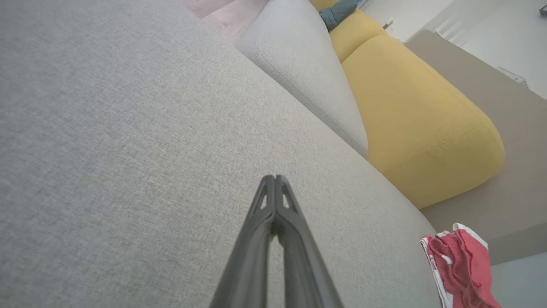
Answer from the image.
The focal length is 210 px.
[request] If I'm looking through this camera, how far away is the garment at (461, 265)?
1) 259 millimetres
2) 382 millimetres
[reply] 2) 382 millimetres
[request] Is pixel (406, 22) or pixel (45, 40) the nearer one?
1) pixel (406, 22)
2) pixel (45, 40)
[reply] 2) pixel (45, 40)
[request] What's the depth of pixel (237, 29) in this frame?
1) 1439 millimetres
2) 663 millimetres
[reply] 1) 1439 millimetres
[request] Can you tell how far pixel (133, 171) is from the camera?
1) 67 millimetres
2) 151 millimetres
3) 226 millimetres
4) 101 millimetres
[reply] 2) 151 millimetres
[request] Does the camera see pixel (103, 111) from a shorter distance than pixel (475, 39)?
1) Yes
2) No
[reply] 1) Yes
